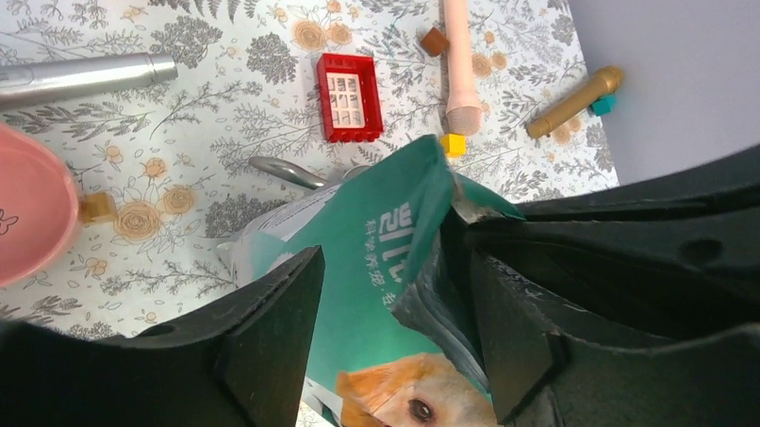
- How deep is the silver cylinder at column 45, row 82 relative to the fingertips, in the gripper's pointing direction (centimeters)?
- 22.6 cm
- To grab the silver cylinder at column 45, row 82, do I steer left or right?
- left
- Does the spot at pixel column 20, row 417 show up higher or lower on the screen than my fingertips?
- lower
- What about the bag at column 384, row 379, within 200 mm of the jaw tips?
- yep
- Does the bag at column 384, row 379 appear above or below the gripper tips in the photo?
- below
